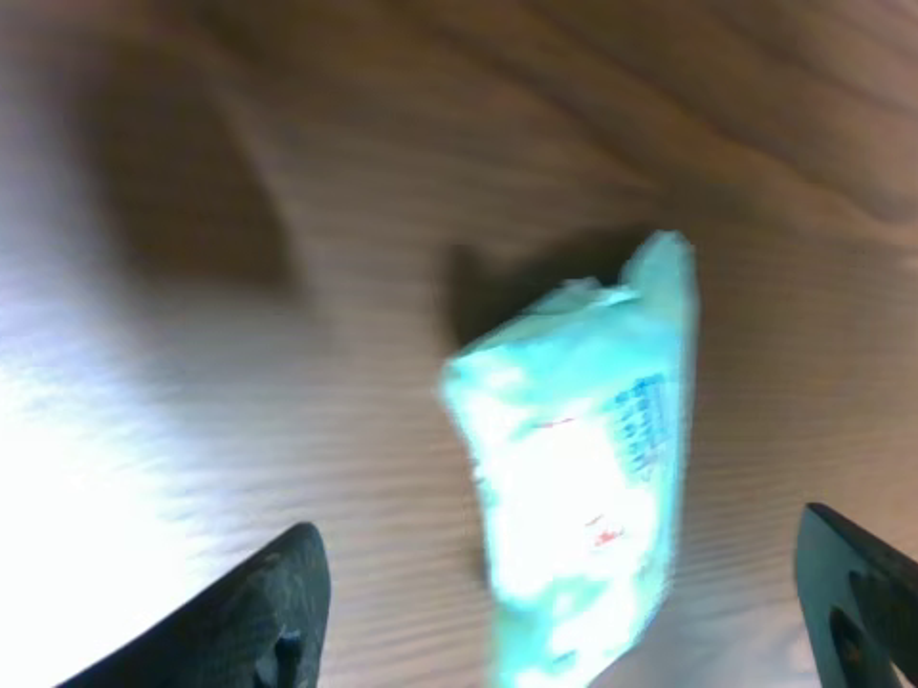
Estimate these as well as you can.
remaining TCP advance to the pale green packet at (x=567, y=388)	4.8 cm.
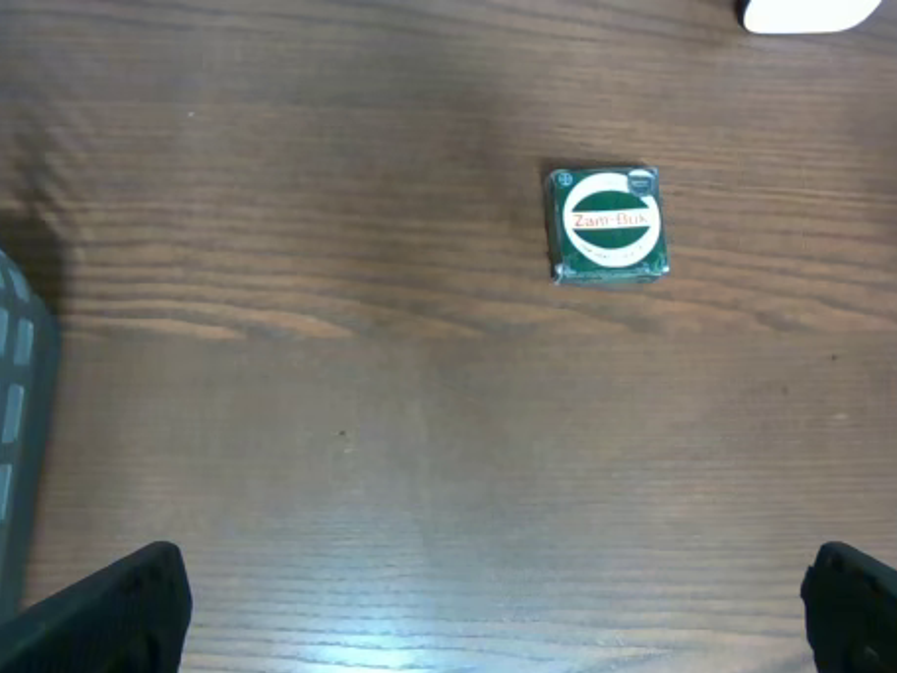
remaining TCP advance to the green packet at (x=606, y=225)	28.6 cm.
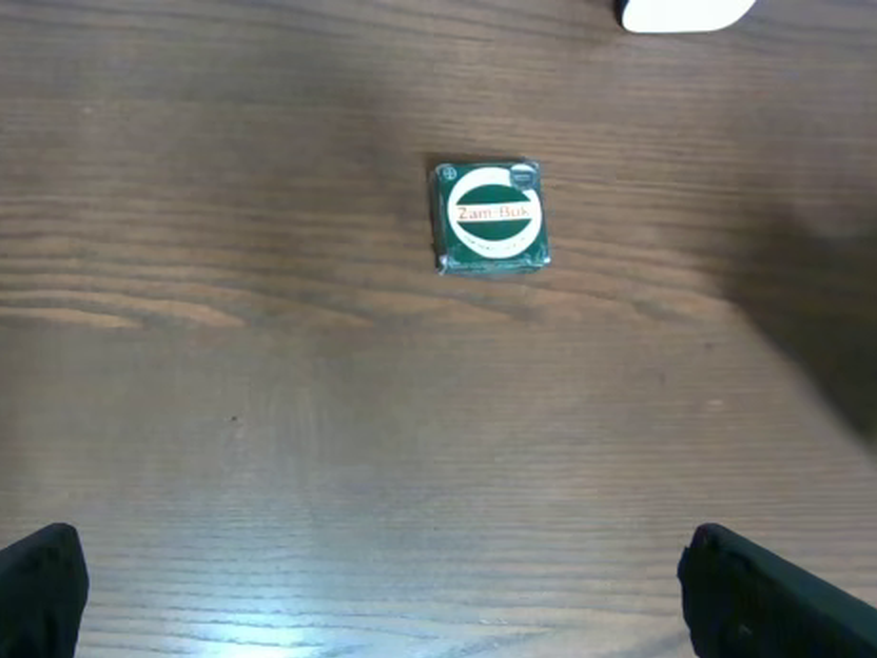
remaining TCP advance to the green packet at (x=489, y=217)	28.6 cm.
